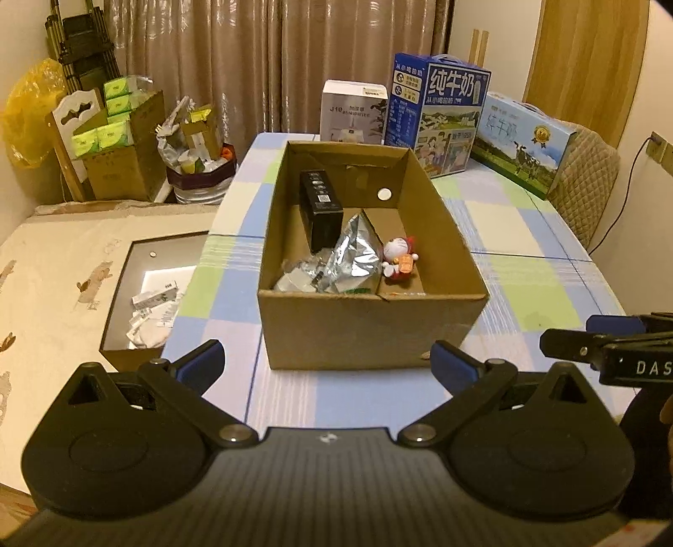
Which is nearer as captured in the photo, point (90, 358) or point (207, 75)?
point (90, 358)

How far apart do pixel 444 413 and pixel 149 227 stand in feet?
3.568

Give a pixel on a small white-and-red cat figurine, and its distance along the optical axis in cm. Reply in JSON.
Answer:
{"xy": [400, 256], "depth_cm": 43.8}

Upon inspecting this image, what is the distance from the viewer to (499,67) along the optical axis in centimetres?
80.5

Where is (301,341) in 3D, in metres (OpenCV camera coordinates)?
(-0.026, 0.073, 0.298)

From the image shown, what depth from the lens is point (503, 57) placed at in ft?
2.517

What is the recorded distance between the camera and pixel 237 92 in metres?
1.488

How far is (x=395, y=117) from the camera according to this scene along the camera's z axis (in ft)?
1.961

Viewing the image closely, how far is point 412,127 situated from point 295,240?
0.333 m

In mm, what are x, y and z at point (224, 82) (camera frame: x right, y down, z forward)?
(-562, -995, 1428)

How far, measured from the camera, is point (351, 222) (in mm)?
442

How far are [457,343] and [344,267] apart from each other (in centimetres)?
16.7

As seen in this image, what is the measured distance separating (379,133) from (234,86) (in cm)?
125.4

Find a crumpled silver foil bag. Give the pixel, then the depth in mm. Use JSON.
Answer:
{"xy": [353, 261], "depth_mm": 403}

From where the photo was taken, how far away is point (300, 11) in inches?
45.94

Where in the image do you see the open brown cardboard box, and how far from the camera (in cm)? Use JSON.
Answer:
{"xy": [370, 332], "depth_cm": 29.0}

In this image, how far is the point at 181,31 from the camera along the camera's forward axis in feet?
3.868

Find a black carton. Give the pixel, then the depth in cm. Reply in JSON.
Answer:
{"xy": [320, 208], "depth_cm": 43.5}

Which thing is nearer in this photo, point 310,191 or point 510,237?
point 310,191

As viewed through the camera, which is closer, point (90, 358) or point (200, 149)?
point (90, 358)

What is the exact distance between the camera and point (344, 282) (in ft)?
1.193
